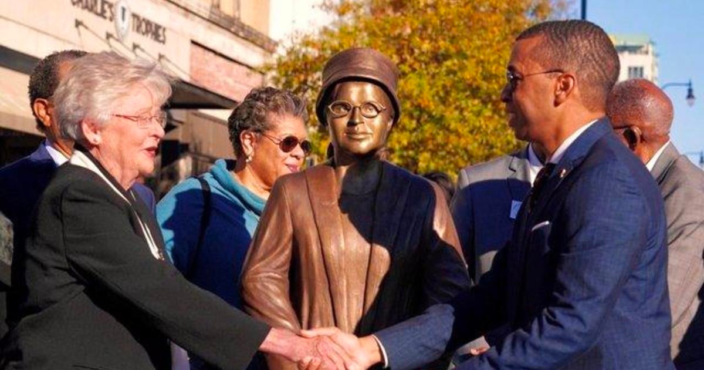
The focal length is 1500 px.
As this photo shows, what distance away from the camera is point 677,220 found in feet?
22.6

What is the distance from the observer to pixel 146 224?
536 centimetres

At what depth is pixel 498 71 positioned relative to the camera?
26.6 metres

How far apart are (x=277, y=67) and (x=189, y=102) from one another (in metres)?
2.27

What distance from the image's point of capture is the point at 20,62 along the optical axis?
21312 mm

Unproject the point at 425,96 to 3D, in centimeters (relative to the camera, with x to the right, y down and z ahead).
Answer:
(124, -150, 2539)

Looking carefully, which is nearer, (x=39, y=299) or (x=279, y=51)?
(x=39, y=299)

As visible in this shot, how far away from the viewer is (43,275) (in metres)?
4.91

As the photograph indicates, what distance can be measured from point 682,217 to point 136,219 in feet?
9.28

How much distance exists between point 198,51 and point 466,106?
6030 millimetres

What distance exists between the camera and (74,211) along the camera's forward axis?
4.95 m

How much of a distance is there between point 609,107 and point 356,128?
202cm

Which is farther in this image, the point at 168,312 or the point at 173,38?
the point at 173,38

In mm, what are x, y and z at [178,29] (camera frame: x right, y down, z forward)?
(-3216, -2890, 27875)

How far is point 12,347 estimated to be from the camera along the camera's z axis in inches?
194

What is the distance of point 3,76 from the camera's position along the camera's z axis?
67.5 ft

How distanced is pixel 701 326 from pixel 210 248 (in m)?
2.32

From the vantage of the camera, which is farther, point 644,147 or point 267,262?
point 644,147

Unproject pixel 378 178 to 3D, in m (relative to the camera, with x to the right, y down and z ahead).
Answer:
(0.10, -0.03, 5.77)

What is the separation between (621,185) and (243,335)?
150 cm

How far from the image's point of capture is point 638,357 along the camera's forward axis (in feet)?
14.8

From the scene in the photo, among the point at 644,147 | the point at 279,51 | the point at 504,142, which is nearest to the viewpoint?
the point at 644,147

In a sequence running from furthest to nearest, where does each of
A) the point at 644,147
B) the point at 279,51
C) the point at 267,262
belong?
the point at 279,51
the point at 644,147
the point at 267,262
